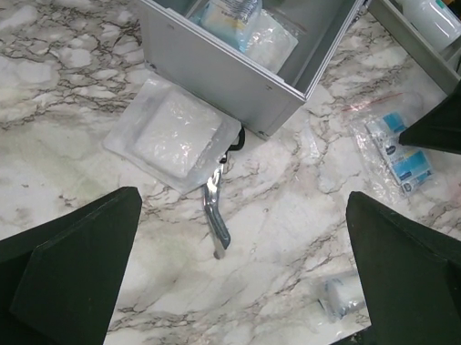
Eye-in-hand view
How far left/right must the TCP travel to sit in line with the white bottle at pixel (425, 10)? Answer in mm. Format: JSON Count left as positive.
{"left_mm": -222}
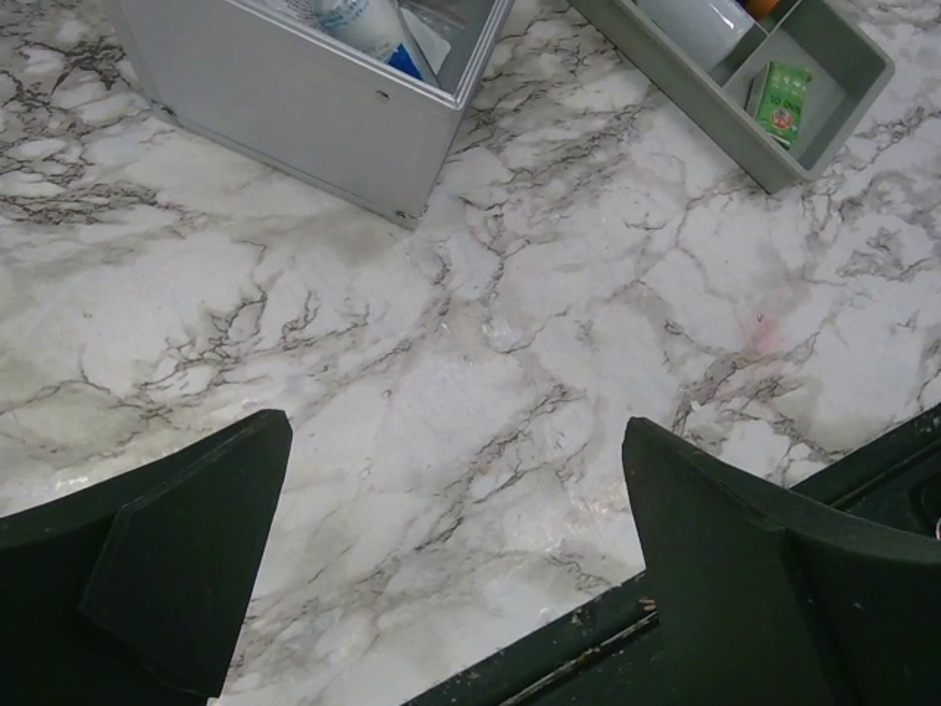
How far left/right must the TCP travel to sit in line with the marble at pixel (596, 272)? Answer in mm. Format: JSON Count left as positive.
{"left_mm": -83}
